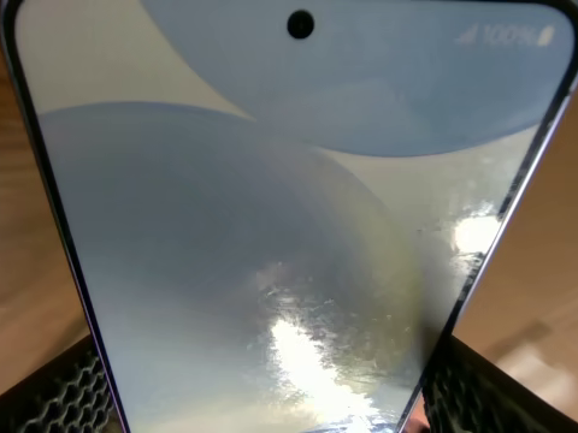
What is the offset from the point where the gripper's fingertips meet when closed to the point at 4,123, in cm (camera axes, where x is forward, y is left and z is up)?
(0.2, 6.7, 5.9)

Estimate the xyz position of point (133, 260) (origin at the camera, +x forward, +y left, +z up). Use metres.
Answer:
(0.071, 0.029, -0.008)

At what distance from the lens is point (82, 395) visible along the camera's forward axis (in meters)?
0.07

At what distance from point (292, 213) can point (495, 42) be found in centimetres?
3.9

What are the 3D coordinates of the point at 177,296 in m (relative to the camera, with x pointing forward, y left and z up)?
(0.076, 0.022, -0.016)

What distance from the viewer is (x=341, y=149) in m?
0.06

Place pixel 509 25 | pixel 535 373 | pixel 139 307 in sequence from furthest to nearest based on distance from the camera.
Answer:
pixel 535 373 → pixel 139 307 → pixel 509 25

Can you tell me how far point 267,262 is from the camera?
2.90 inches

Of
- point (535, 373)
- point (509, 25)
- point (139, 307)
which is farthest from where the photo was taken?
point (535, 373)

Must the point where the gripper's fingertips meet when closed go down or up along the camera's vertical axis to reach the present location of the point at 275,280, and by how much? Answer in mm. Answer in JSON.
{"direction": "up", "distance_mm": 21}

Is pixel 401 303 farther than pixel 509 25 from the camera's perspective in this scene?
Yes

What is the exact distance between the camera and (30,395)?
0.199 ft

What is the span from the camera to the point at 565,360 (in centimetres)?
80.4

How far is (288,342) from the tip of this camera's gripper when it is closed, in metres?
0.01

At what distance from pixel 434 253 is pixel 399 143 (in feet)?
0.07

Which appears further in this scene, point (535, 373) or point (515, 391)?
point (535, 373)

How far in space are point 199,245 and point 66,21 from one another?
4.0 cm

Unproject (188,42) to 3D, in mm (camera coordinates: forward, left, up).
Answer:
(54, 14, 24)

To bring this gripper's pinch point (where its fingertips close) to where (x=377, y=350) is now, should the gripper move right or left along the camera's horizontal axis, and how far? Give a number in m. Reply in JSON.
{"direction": "right", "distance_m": 0.028}

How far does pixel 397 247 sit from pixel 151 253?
4.5 centimetres

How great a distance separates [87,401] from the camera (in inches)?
3.01

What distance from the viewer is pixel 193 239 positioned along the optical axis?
7.0 cm

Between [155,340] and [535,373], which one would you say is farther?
[535,373]

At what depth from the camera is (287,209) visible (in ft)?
0.23

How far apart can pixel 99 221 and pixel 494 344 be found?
954 millimetres

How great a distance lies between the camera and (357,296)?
0.258ft
